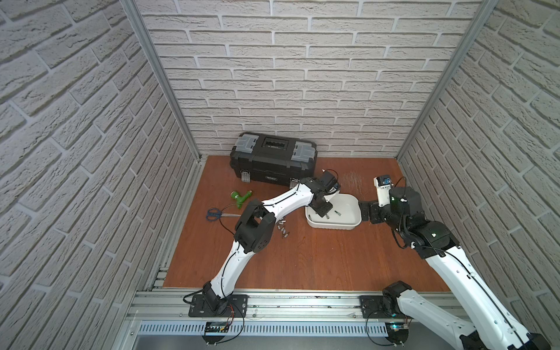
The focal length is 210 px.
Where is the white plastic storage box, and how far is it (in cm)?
(345, 213), 98.4 cm
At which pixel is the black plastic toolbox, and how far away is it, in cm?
(256, 158), 98.2 cm
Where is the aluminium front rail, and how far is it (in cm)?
(281, 314), 74.1 cm
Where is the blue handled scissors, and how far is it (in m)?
(213, 214), 0.987 m
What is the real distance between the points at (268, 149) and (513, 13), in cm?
93.4
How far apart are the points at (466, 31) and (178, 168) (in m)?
1.332
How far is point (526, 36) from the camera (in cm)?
59.4
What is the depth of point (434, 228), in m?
0.480
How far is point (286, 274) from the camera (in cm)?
83.1
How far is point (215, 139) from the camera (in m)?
1.175
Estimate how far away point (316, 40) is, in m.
0.796
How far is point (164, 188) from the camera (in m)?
0.940
